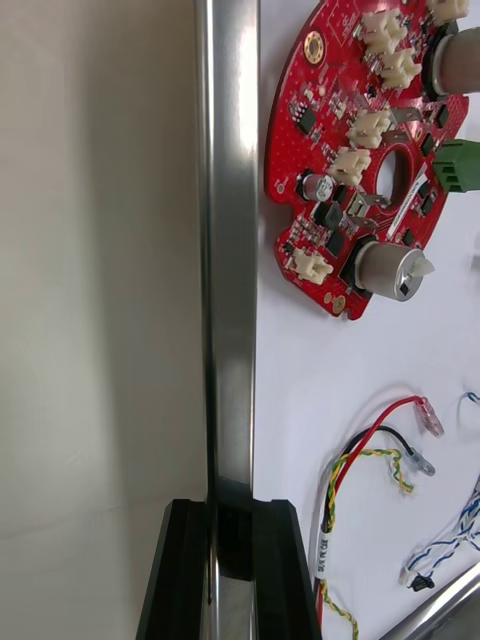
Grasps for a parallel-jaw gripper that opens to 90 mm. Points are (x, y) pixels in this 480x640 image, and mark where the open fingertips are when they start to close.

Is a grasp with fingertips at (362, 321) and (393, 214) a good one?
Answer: Yes

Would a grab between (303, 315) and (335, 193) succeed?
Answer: No

